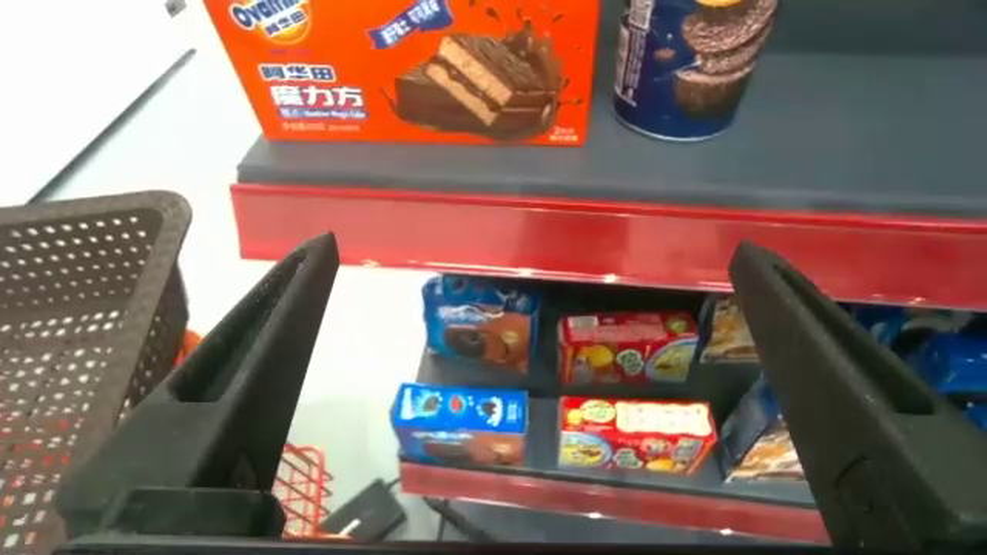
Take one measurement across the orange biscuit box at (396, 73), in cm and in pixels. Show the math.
True size ≈ 16.9 cm
Opposite edges: (239, 73), (592, 73)
Size in pixels = 592 − 239 = 353 px
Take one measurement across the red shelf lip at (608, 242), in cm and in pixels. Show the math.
True size ≈ 3.8 cm
Opposite edges: (607, 279), (611, 202)
Size in pixels = √((611 − 607)² + (279 − 202)²) = 77 px
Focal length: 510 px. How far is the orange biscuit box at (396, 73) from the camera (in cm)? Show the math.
Distance from the camera = focal length × true size / size in pixels = 510 × 16.9 / 353 = 24.4 cm
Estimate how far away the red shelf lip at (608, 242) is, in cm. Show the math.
Distance from the camera = focal length × true size / size in pixels = 510 × 3.8 / 77 = 25.2 cm
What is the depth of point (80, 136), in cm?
177.1
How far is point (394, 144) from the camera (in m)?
0.265
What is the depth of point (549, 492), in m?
0.540
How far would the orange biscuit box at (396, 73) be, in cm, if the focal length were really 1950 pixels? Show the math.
Distance from the camera = focal length × true size / size in pixels = 1950 × 16.9 / 353 = 93.4 cm
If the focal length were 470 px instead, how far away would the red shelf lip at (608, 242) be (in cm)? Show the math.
Distance from the camera = focal length × true size / size in pixels = 470 × 3.8 / 77 = 23.2 cm
